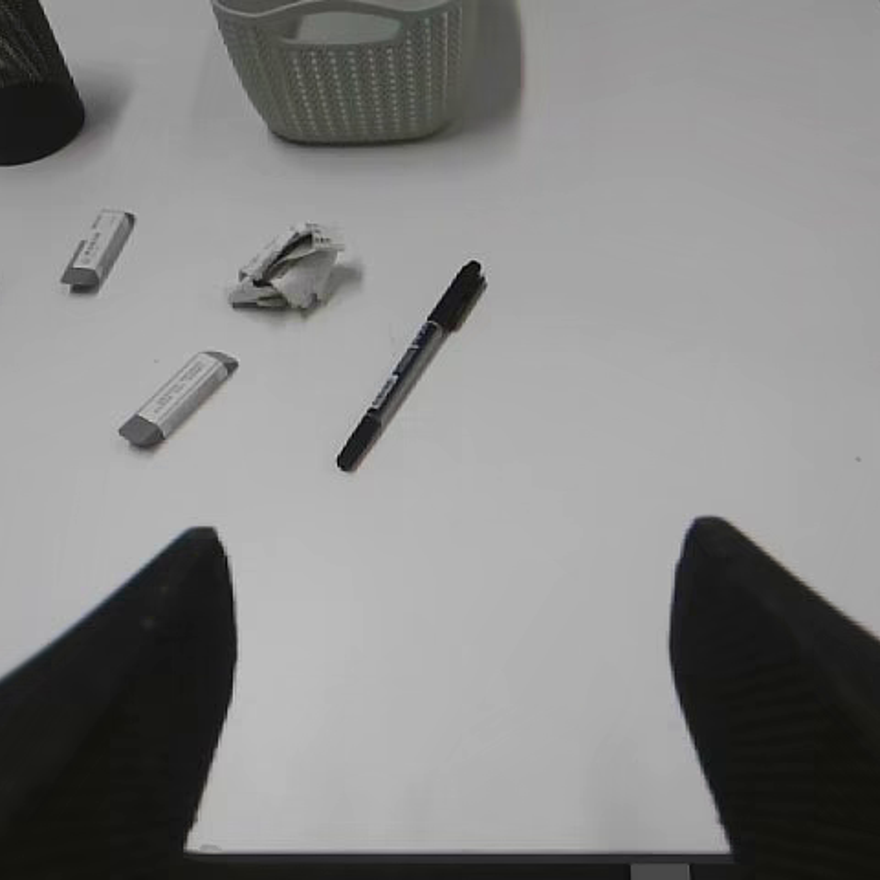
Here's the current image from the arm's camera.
To land the fingertips on the basket at [343, 63], translate the gripper 0.054m to the left, 0.040m up and 0.429m forward.
The side offset from the fingertips to the waste paper at [288, 270] works out to 0.078m to the left.
The remaining forward travel before the fingers are even with the waste paper at [288, 270] is 0.340m.
